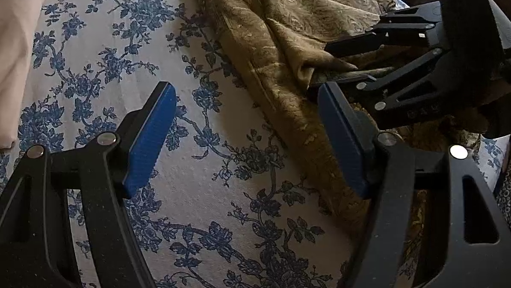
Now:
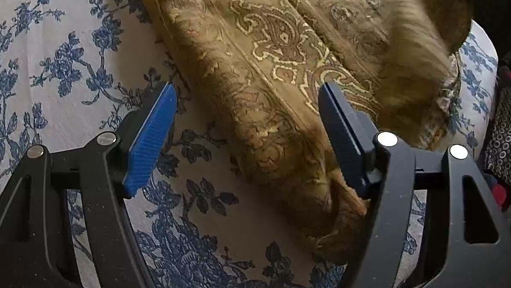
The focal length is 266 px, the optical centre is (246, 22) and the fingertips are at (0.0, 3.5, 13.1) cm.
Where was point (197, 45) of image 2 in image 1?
[299, 118]
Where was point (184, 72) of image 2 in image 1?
[286, 137]
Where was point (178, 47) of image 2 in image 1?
[282, 118]
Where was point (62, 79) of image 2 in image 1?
[168, 134]
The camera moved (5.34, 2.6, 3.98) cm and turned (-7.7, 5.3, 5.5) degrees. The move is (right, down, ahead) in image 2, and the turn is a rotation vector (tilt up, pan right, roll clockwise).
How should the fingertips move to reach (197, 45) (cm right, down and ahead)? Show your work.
Match in image 1: (299, 118)
Lens distortion: small
Corrected for the turn = (299, 118) rotated by (7.7, -5.3, -5.5) degrees = (279, 74)
Shift in x = 279 - 197 = 82 px
Pixels from centre = 279 - 246 = 33 px
Depth = (focal length * move right - pixels from centre * move ahead) / shift = (266 * 5.34 - 33 * 3.98) / 82 = (1420.44 - 131.34) / 82 = 1289.1 / 82 = 15.7 cm
Right of the camera = (x - centre x) * depth / focal length = (197 - 246) * 15.7 / 266 = -2.9 cm
Down from the camera = (y - centre y) * depth / focal length = (45 - 22) * 15.7 / 266 = 1.4 cm
Offset = (right, down, depth) - fingertips = (-2.9, 1.4, 15.7) - (0.0, 3.5, 13.1) = (-2.9, -2.1, 2.6) cm
Between the fingers? no
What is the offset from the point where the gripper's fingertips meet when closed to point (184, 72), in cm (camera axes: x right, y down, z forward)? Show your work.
Match in image 1: (286, 137)
Lens distortion: too large to triangulate
Depth ≈ 15.2 cm
Right of the camera = (x - centre x) * depth / focal length = (184 - 246) * 15.2 / 266 = -3.5 cm
Down from the camera = (y - centre y) * depth / focal length = (72 - 22) * 15.2 / 266 = 2.9 cm
Offset = (right, down, depth) - fingertips = (-3.5, 2.9, 15.2) - (0.0, 3.5, 13.1) = (-3.5, -0.6, 2.1) cm
Between the fingers? no
